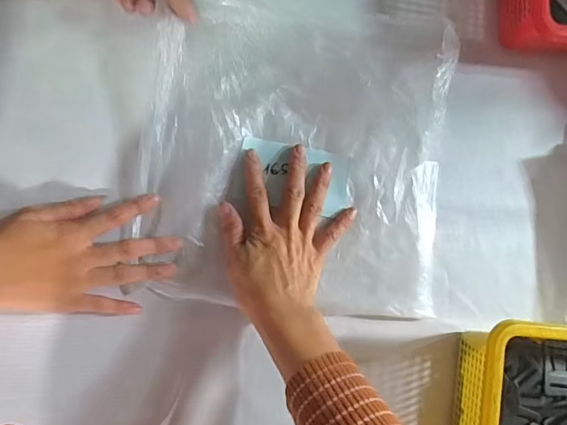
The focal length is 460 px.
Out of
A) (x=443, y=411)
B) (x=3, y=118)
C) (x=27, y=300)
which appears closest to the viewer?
(x=27, y=300)

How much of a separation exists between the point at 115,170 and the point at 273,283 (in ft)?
0.570

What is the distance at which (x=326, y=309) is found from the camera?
0.433 metres

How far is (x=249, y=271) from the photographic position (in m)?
0.379

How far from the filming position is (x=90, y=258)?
375 mm

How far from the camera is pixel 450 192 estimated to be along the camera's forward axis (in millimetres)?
463

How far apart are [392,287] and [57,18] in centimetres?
39.5

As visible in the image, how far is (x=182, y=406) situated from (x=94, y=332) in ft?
0.332

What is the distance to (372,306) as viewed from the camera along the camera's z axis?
1.444ft

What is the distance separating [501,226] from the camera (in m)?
0.480

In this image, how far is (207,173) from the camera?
0.417m

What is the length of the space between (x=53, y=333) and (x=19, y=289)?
0.063m

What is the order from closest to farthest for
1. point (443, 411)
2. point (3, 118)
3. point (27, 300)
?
point (27, 300), point (3, 118), point (443, 411)

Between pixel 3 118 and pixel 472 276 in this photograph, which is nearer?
pixel 3 118

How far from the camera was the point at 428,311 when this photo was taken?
17.50 inches

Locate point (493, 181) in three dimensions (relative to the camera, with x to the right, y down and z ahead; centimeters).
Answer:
(21.4, -3.2, 47.8)

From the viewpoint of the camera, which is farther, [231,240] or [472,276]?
[472,276]

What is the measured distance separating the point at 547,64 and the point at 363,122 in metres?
0.222

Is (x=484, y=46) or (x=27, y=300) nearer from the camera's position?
(x=27, y=300)

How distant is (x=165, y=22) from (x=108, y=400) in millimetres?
328

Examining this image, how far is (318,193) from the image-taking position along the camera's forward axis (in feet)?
1.392

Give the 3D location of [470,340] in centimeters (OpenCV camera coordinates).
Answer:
(17.2, 11.8, 43.3)

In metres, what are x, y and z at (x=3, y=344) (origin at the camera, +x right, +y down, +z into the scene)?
(-0.235, 0.111, 0.387)
